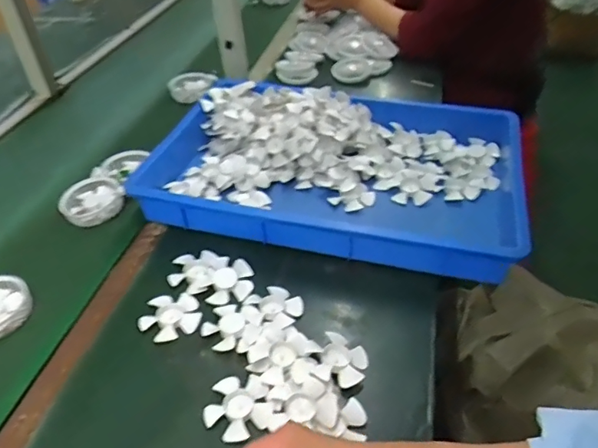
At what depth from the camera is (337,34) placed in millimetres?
1419

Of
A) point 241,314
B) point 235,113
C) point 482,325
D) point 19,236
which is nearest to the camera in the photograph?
point 241,314

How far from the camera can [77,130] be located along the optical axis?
1018 millimetres

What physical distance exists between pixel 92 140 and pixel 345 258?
62.2 centimetres

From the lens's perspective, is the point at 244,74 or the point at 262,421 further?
the point at 244,74

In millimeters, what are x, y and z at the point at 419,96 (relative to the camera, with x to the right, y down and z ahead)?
(296, -314, 1196)

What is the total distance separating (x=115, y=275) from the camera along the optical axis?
68.0cm

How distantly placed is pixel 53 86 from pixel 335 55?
2.290 ft

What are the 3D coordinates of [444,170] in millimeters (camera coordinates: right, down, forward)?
(252, -92, 841)

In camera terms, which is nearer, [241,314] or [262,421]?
[262,421]

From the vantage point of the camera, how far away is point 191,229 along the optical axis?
0.732 m

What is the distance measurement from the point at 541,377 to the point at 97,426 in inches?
37.75

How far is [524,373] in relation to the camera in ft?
3.585

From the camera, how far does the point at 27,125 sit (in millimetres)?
1029

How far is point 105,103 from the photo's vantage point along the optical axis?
3.617ft

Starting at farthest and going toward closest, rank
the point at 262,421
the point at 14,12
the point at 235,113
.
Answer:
the point at 14,12 > the point at 235,113 > the point at 262,421

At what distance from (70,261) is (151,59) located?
72.3cm

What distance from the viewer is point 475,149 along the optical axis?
0.866 m

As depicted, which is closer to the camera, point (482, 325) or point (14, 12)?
point (14, 12)

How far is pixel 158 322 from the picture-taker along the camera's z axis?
0.604 metres

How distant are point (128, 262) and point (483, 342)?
858 millimetres

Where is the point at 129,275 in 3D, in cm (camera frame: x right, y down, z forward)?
(-23.3, 7.1, 66.9)

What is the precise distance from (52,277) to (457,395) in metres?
0.957
